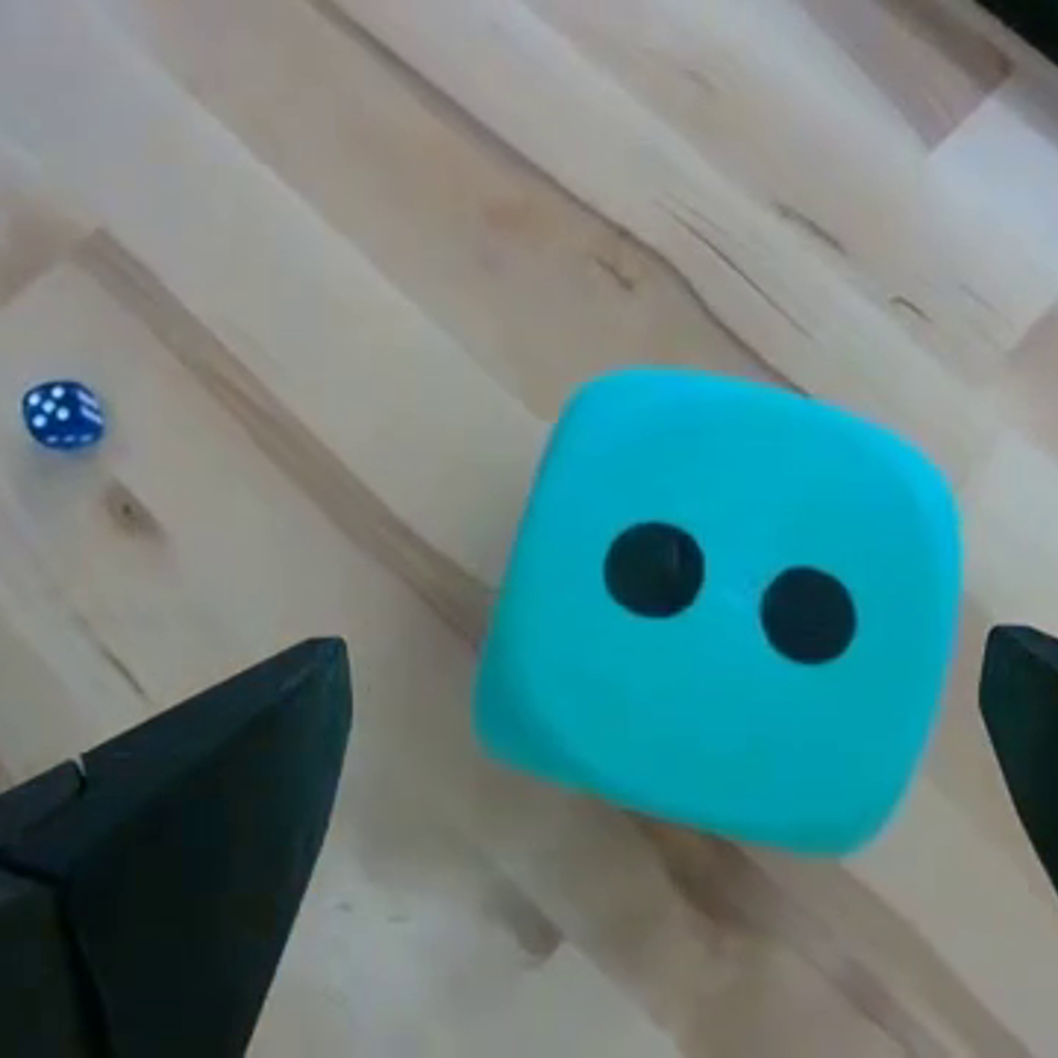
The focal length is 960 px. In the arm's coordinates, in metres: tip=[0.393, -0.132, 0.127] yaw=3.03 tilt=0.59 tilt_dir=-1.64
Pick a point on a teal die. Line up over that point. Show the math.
Teal die: pixel (718, 645)
Where the gripper would land: (671, 706)
Error right in the picture ≈ 0.009 m
Error up in the picture ≈ 0.011 m
Picture right, in the arm's axes = (cos(yaw), sin(yaw)) = (cos(3.03), sin(3.03)) = (-0.994, 0.111)
Picture up, in the arm's axes = (-sin(yaw), cos(yaw)) = (-0.111, -0.994)
Move = error right × picture right + error up × picture up = 0.009 × (-0.994, 0.111) + 0.011 × (-0.111, -0.994) = (-0.010, -0.010) m
New position = tip + move = (0.393, -0.132) + (-0.010, -0.010) = (0.383, -0.142) m
Length of the move = √((-0.010)² + (-0.010)²) = 0.014 m
Lined up before moving (within 0.02 m)? 0.014 < 0.02, so yes
